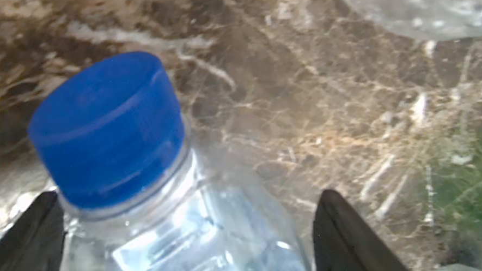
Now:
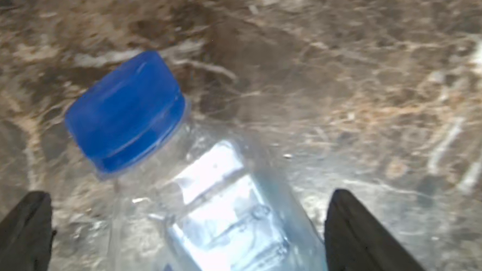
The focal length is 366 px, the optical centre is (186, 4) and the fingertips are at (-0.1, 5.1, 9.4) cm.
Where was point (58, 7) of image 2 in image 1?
out of view
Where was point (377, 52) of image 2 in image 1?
[353, 86]
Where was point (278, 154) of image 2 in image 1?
[251, 168]
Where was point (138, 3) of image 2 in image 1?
out of view
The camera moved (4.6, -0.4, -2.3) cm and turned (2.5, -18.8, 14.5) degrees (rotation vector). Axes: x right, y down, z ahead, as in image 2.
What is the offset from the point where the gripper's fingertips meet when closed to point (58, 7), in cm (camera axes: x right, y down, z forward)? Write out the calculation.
Same point in image 1: out of view, so can't triangulate
Depth ~ 13.4 cm
Right of the camera = (x - centre x) * depth / focal length = (58 - 186) * 13.4 / 366 = -4.7 cm
Down from the camera = (y - centre y) * depth / focal length = (7 - 4) * 13.4 / 366 = 0.1 cm
Offset = (right, down, depth) - fingertips = (-4.7, 0.1, 13.4) - (-0.1, 5.1, 9.4) = (-4.6, -5.0, 4.0) cm
Between the fingers? no
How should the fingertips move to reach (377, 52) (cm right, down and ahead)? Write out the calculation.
Same point in image 1: (353, 86)
Lens distortion: small
With the camera's turn undone = (353, 86) rotated by (-2.5, 18.8, -14.5) degrees = (557, 52)
Shift in x = 557 - 377 = 180 px
Pixels from centre = 557 - 186 = 371 px
Depth = (focal length * move right - pixels from centre * move ahead) / shift = (366 * 4.6 - 371 * (-2.3)) / 180 = (1683.6 - (-853.3)) / 180 = 2536.9 / 180 = 14.1 cm
Right of the camera ~ 7.4 cm
Down from the camera ~ 1.7 cm
Offset = (right, down, depth) - fingertips = (7.4, 1.7, 14.1) - (-0.1, 5.1, 9.4) = (7.5, -3.4, 4.7) cm
Between the fingers? no
